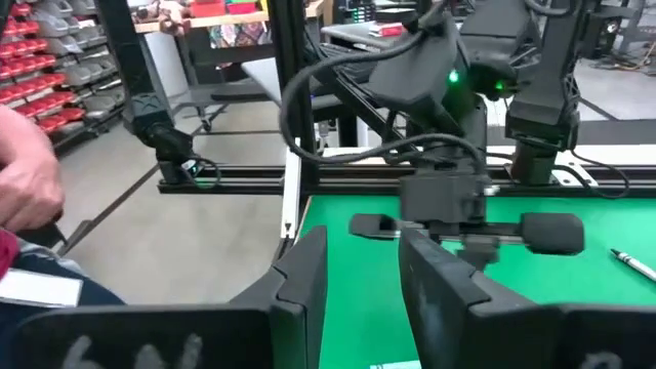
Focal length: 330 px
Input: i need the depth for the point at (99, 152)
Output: 2.86 m.
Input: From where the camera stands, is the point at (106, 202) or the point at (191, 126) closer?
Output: The point at (106, 202).
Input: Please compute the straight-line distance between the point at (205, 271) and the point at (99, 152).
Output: 2.06 m.
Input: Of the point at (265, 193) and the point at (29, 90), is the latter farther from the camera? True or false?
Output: True.
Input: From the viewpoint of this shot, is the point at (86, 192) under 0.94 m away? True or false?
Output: False.
